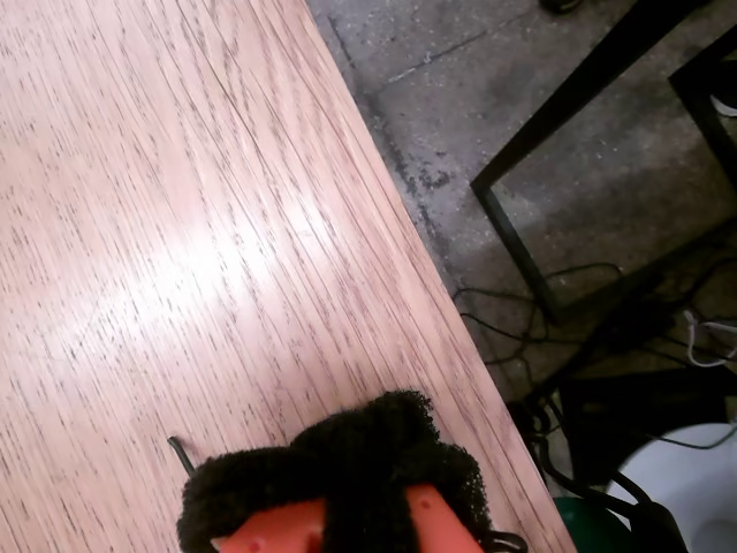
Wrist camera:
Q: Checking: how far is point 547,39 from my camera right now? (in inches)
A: Close to 24.9 in.
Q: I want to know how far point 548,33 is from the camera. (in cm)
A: Roughly 63.1 cm from the viewpoint.
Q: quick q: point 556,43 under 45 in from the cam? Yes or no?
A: Yes
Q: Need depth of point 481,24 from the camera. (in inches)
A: 24.9 in from the camera.
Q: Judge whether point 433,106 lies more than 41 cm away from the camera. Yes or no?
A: Yes
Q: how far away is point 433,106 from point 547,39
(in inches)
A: Roughly 8.3 in in a straight line.
